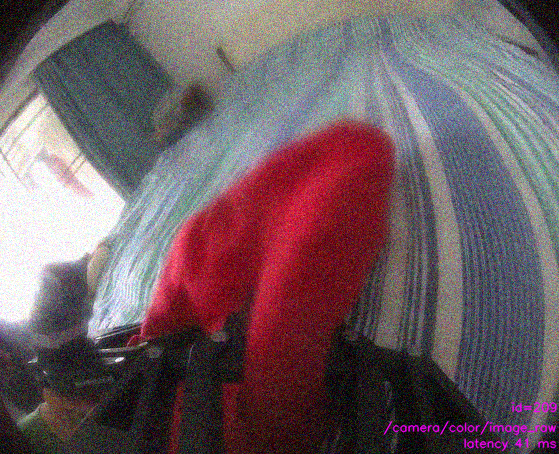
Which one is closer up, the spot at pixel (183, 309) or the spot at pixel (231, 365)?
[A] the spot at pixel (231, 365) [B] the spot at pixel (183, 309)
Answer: A
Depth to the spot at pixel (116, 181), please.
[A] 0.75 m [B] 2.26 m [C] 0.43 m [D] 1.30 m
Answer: D
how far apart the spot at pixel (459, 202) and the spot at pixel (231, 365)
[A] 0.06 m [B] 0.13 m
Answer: B
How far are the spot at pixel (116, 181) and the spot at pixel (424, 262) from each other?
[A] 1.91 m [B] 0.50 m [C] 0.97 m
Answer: A
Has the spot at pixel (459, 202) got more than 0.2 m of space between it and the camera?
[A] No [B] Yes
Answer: A
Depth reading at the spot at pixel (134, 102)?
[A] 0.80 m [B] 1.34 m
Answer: B
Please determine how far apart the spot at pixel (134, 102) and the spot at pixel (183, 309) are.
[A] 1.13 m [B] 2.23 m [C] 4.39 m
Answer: B
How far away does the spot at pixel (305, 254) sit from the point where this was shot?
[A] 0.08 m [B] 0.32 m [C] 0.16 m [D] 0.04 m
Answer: A
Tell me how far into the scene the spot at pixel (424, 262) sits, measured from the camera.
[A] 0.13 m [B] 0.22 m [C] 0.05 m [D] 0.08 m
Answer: D
